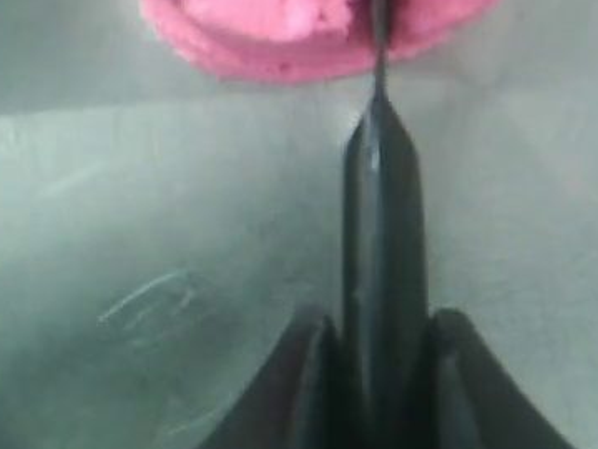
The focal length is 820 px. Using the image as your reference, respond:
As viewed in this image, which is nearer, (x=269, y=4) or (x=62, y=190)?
(x=269, y=4)

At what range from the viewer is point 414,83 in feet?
0.452

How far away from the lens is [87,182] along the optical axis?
142 mm

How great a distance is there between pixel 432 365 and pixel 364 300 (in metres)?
0.012

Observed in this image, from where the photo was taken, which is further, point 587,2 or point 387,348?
point 587,2

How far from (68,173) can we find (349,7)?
0.064 m

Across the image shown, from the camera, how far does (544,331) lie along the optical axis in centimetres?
14.2

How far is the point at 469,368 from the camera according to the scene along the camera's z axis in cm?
9.7

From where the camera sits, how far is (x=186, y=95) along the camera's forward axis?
140 mm

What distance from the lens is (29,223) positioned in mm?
144

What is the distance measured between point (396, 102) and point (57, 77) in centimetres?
5.7

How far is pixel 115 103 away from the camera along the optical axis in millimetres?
140

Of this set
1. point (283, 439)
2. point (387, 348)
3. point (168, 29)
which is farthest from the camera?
point (168, 29)

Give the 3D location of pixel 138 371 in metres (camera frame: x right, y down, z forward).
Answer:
(-0.027, 0.025, 0.146)

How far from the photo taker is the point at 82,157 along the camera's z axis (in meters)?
0.142

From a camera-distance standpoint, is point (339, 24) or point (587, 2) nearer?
point (339, 24)

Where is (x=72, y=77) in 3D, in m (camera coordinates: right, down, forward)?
(-0.037, -0.025, 0.140)

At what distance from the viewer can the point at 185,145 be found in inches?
5.54

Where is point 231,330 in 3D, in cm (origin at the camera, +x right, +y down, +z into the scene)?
(-1.2, 1.8, 14.5)

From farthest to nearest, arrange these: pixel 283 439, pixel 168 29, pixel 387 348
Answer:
pixel 168 29
pixel 387 348
pixel 283 439

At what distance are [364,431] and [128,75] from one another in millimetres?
72

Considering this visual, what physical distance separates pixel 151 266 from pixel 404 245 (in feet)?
0.175

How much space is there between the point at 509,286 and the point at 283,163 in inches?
1.77
